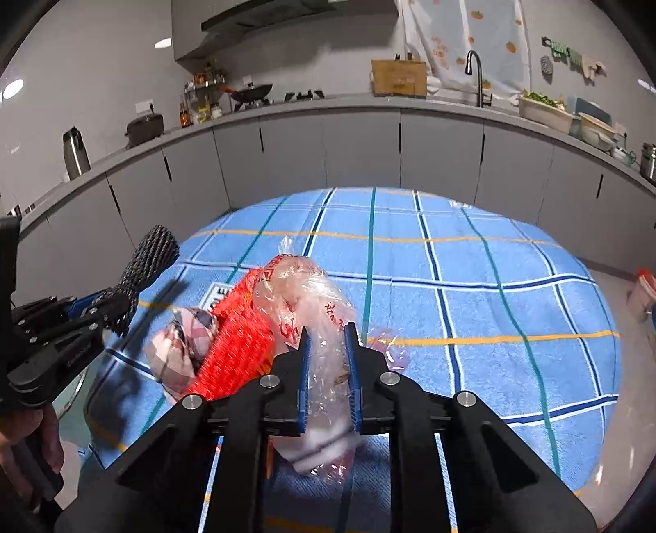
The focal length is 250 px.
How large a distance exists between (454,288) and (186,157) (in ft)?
5.416

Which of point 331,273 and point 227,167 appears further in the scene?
point 227,167

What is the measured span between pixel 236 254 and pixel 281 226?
0.274 ft

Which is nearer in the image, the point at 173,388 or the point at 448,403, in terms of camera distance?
the point at 448,403

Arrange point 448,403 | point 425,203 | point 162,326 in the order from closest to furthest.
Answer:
point 448,403, point 162,326, point 425,203

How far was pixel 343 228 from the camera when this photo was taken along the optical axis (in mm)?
350

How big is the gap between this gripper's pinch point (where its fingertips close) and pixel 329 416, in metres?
0.042

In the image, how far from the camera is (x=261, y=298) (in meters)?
0.151

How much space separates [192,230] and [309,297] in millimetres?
1677

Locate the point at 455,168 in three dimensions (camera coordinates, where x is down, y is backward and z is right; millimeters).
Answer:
(-514, -1097, 668)

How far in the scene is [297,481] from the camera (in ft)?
0.386

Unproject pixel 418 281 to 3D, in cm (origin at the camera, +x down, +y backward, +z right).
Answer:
(1.4, -25.9, 10.0)

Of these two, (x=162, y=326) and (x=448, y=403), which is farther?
(x=162, y=326)

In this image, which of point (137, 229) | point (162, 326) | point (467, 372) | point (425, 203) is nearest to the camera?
point (467, 372)

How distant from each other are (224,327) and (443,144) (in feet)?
4.244

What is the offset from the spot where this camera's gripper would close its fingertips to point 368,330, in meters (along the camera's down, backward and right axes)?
(0.018, -0.088, 0.037)

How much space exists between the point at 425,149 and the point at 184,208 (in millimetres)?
1459

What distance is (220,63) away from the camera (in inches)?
60.76

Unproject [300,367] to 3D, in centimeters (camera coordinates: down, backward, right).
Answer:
(3.6, -8.8, -0.9)

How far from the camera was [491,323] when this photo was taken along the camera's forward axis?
19.8 cm

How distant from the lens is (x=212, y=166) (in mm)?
1558

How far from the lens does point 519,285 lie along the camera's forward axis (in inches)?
8.86

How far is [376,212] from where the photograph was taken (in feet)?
1.250

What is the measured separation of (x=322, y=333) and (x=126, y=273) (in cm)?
20.9

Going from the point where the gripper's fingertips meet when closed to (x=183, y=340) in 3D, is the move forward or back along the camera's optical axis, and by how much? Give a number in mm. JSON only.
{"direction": "forward", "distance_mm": 30}

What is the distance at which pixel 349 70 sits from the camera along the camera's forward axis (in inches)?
54.61

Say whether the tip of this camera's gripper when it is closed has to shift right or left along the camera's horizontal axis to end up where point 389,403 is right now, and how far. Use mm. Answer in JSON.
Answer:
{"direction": "right", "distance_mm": 19}
